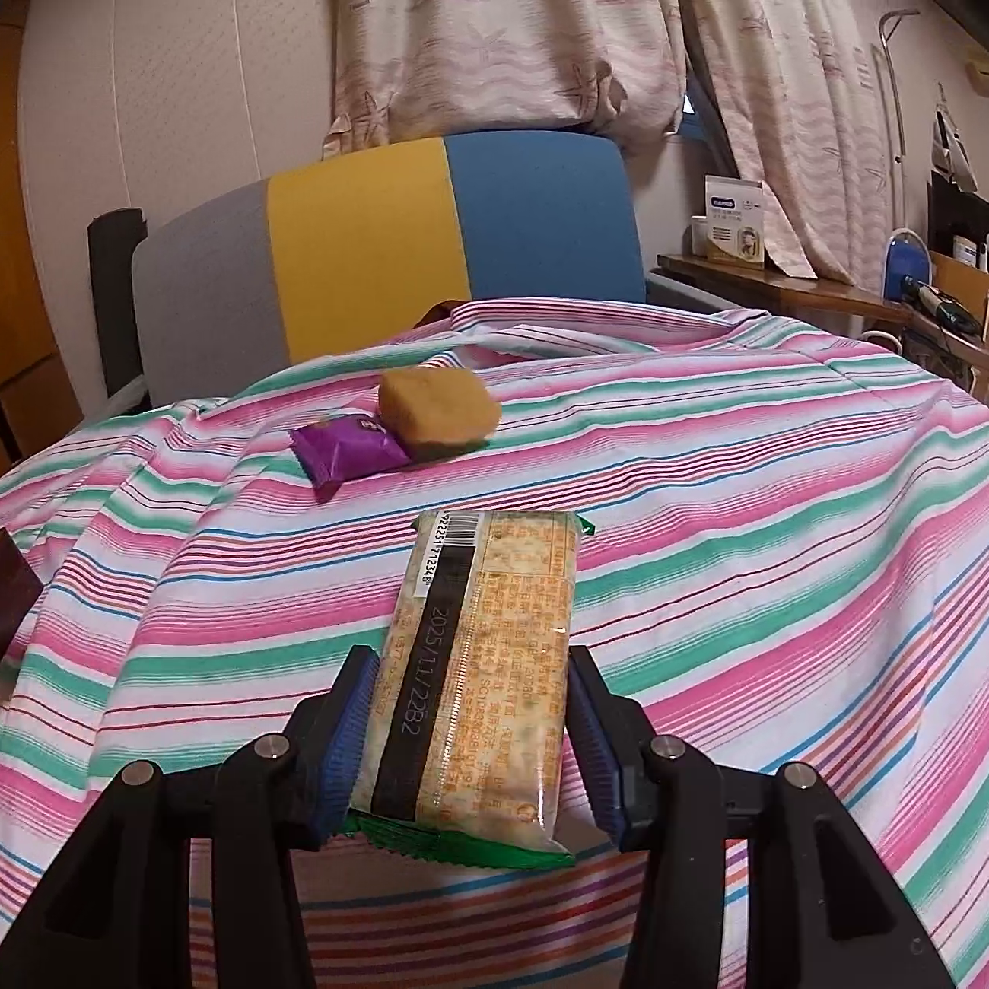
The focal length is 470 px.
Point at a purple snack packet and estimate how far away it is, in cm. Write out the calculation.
Position in the image: (349, 453)
Opposite edges: (302, 468), (389, 432)
Span in pixels = sqrt((389 - 302)^2 + (468 - 432)^2) = 94 px
Real span: about 5.5 cm
Depth = focal length * real span / span in pixels = 470 * 5.5 / 94 = 27.5 cm
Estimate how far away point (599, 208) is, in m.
0.761
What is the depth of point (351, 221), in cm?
74.6
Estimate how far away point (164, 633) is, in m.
0.176
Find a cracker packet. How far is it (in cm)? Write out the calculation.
Position in the image: (478, 670)
Opposite edges: (378, 673), (567, 683)
Span in pixels = sqrt((567 - 378)^2 + (683 - 673)^2) = 189 px
Real span: about 4.5 cm
Depth = focal length * real span / span in pixels = 470 * 4.5 / 189 = 11.2 cm
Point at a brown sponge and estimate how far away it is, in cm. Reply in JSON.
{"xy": [440, 415], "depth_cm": 25.9}
